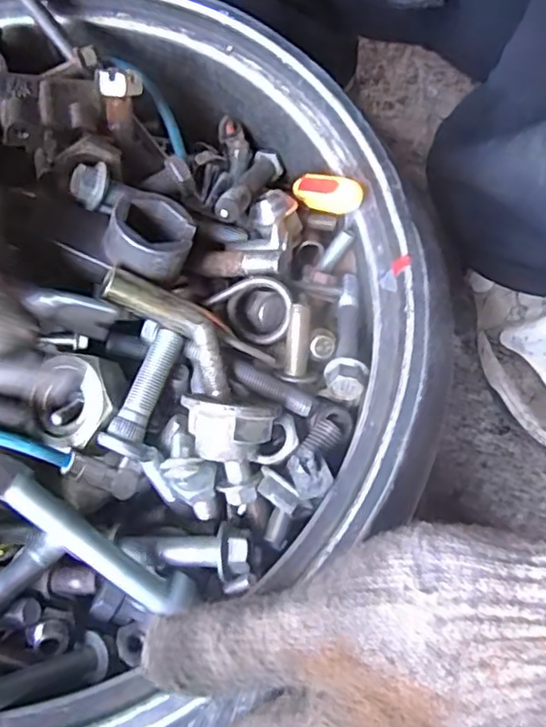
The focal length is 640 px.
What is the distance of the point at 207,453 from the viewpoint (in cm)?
24.6

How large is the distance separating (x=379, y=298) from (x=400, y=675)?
149mm

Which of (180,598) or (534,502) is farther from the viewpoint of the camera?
(534,502)

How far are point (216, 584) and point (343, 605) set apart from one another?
0.321 feet

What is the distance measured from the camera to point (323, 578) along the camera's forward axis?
193mm

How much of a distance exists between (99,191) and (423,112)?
0.399 m

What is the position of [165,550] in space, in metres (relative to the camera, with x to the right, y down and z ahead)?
(-0.043, 0.075, 0.253)

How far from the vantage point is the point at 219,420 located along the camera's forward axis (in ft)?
0.778

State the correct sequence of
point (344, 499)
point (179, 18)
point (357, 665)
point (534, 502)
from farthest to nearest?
1. point (534, 502)
2. point (179, 18)
3. point (344, 499)
4. point (357, 665)

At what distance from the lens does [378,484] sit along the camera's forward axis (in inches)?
8.99

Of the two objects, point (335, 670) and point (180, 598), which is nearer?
point (335, 670)

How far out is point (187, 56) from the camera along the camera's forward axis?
1.100ft

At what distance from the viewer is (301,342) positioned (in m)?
0.265

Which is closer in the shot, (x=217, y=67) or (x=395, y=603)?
(x=395, y=603)

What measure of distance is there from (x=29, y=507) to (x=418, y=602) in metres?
0.135

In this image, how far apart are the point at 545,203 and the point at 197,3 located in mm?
197

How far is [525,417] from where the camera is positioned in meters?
0.407

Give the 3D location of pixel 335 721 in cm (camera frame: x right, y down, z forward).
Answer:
(1.8, 10.3, 18.4)

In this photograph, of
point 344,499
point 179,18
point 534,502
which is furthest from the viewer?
point 534,502

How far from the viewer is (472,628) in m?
0.176

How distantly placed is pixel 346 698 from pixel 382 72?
0.544 meters

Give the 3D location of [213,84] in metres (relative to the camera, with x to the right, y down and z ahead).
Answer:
(-0.032, -0.150, 0.339)

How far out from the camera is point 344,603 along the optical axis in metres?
0.182
